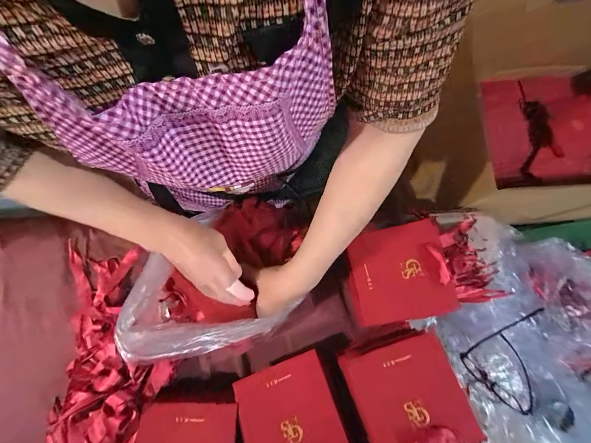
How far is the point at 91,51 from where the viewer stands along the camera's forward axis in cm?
15.6

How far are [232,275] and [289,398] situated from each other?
0.22 metres

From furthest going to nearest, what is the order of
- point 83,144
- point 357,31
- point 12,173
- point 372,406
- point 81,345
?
point 81,345, point 372,406, point 12,173, point 83,144, point 357,31

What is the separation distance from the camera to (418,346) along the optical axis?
0.39 m

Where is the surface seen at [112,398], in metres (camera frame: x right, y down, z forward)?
(-0.274, 0.265, 0.394)

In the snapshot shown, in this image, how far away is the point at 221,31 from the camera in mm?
153

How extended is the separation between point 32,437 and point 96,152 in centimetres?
54.3

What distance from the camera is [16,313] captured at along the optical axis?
488 millimetres

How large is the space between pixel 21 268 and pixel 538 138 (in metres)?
1.20

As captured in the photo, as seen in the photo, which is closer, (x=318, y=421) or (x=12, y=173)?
(x=12, y=173)

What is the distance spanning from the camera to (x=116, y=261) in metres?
0.50

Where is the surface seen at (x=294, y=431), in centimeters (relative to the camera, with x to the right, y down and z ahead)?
(-0.2, 30.2, 37.8)

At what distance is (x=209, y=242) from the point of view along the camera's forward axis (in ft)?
1.14

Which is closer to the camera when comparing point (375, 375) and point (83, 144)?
point (83, 144)

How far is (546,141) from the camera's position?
672mm

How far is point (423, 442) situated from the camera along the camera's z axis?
1.117 feet

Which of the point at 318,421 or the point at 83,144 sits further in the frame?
the point at 318,421

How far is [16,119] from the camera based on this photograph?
190mm

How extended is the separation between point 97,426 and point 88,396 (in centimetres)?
5.0

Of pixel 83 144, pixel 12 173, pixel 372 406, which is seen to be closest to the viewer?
pixel 83 144

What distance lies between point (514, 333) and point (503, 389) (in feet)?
0.31

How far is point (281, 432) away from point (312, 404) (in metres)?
0.06

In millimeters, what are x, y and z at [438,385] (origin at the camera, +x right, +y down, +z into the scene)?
(198, 229, 366)
